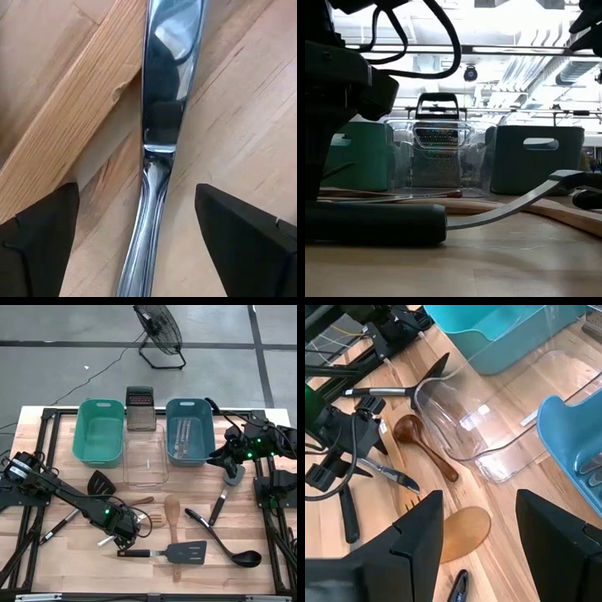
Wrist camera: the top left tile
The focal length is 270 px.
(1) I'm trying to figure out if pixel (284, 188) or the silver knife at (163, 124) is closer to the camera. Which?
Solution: The silver knife at (163, 124) is closer.
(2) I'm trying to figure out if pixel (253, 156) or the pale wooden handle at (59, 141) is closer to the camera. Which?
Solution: The pale wooden handle at (59, 141) is closer.
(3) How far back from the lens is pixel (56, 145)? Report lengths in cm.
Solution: It's roughly 8.5 cm from the lens.
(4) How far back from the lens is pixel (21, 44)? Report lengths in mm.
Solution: Around 84 mm.
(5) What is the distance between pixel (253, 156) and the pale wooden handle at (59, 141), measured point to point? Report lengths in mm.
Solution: The distance is about 77 mm.
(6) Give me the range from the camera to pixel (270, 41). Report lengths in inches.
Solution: Maybe 4.1 in.
